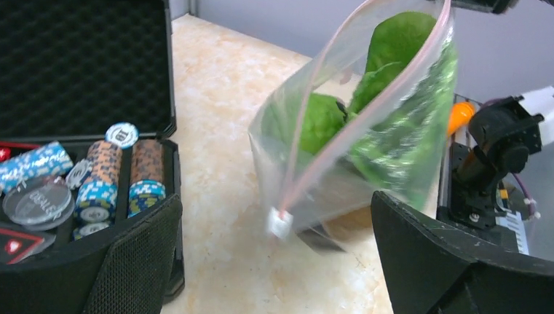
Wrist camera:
<question>Please report the distance between the lens and the spot at pixel 507,239.
1. 45.8 centimeters 2. 83.0 centimeters</question>
<answer>1.</answer>
<question>What distance is the spot at pixel 117,298 from the camera at?
1. 8.7 centimeters 2. 74.4 centimeters 3. 36.4 centimeters 4. 17.8 centimeters</question>
<answer>1.</answer>
<question>What is the distance between the spot at pixel 349,193 and the spot at pixel 507,239, measured point to point?
1. 14.7 centimeters 2. 42.4 centimeters 3. 25.0 centimeters</question>
<answer>2.</answer>
<question>Find how much deeper the spot at pixel 258,96 is than the spot at pixel 213,218 in this image.
1. 21.3 centimeters 2. 45.7 centimeters 3. 9.9 centimeters 4. 4.6 centimeters</question>
<answer>1.</answer>
<question>Tell me how far into the scene the spot at pixel 349,193 sits, measured from the camera.
1. 17.5 centimeters 2. 11.8 centimeters</question>
<answer>1.</answer>
